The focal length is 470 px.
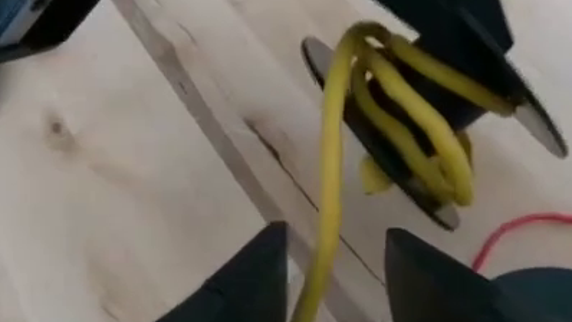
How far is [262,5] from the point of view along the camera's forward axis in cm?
21.6

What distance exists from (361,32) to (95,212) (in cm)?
12.7

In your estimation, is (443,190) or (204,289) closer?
(204,289)

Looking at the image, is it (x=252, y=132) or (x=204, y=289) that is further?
(x=252, y=132)

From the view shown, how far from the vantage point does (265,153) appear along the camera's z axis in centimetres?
18.4

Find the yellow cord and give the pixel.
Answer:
(329,177)

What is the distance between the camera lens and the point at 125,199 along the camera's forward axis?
182 mm

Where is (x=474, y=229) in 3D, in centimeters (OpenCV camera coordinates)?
(6.7, 2.4, 16.3)

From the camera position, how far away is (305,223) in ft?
0.56

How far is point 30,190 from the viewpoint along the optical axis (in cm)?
18.8

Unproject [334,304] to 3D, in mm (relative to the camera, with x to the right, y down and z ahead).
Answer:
(16, 49, 157)

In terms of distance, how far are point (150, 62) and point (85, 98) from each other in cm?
3.2

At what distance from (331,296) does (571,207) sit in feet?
0.30

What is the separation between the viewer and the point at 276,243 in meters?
0.09

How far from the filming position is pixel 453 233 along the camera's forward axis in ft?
0.54

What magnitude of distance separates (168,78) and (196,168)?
0.05m

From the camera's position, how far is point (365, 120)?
0.11 m
